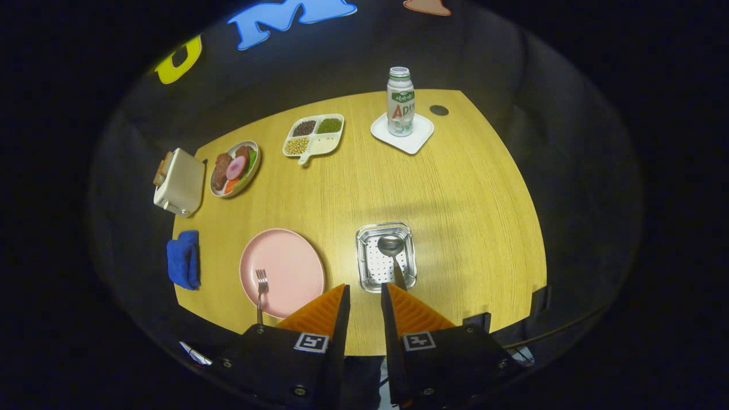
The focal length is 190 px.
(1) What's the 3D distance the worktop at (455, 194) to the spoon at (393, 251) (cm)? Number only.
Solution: 18.0
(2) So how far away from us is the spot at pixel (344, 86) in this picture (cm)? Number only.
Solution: 48.4
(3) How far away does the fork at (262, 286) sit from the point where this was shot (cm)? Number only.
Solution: 30.7
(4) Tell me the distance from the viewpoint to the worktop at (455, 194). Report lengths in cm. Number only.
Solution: 33.9
